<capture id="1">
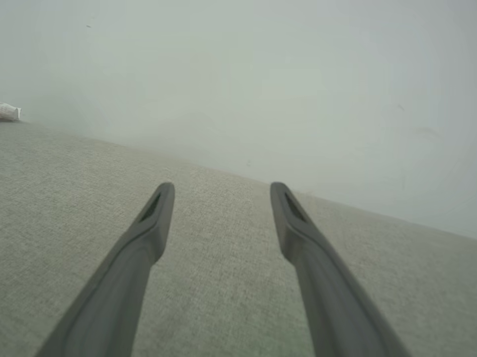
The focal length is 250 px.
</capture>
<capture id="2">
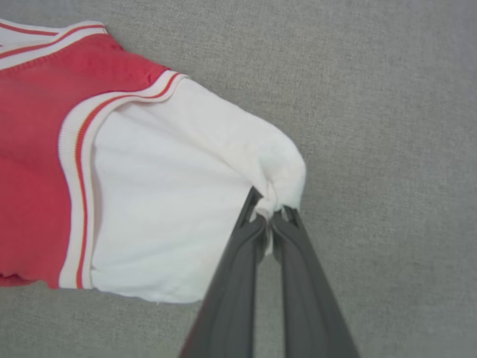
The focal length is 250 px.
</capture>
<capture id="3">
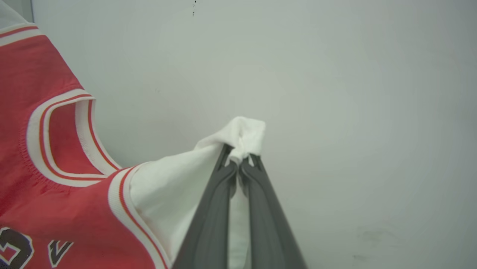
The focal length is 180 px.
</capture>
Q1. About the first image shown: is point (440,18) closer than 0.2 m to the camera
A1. Nope

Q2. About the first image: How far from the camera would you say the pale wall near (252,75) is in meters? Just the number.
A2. 0.426

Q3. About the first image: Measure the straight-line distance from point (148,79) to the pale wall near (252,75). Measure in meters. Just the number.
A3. 0.215

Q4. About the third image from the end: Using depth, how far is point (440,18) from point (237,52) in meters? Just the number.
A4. 0.291

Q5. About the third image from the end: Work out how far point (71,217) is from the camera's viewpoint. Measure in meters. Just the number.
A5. 0.170

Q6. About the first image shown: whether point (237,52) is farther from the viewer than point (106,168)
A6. Yep

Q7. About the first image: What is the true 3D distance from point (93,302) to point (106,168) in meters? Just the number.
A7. 0.227

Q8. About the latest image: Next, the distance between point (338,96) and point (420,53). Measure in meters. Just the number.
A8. 0.154

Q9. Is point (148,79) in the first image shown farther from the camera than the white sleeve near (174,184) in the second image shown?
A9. Yep

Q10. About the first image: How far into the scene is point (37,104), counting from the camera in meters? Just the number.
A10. 0.588

